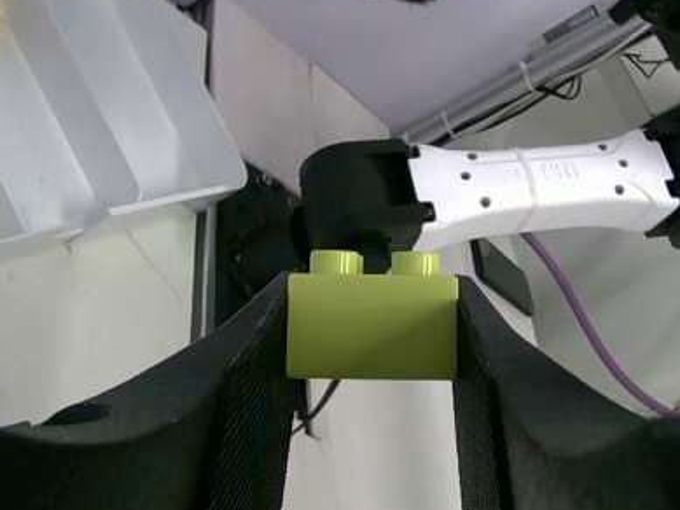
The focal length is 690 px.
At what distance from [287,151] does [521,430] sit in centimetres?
58.1

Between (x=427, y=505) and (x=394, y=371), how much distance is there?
1.682 feet

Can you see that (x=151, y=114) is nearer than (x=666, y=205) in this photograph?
No

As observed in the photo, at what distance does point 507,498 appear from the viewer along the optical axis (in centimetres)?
6.9

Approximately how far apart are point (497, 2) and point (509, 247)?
440 mm

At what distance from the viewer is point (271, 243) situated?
47.4cm

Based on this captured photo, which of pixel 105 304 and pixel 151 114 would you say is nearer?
pixel 105 304

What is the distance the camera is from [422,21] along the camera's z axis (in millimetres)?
691

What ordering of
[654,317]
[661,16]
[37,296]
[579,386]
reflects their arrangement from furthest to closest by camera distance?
[654,317] → [37,296] → [661,16] → [579,386]

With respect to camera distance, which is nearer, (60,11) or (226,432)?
(226,432)

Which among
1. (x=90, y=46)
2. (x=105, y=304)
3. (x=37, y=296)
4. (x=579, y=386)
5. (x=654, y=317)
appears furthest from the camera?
(x=654, y=317)

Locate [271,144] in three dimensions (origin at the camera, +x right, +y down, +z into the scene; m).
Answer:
(-0.061, -0.101, 0.619)

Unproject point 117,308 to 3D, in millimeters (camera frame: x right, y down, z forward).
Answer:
(-129, 31, 418)

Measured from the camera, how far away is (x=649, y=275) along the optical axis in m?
1.470

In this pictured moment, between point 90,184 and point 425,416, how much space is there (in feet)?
1.240

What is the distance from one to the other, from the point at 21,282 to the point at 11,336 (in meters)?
0.031

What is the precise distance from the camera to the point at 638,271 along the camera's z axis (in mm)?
1450

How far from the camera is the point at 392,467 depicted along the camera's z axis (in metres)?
0.581

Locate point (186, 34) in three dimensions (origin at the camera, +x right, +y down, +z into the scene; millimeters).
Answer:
(-131, -189, 585)

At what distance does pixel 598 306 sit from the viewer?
1589 mm

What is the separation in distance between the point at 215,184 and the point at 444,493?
34.9 cm

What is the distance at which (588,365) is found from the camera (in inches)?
70.53

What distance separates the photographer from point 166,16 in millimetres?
504
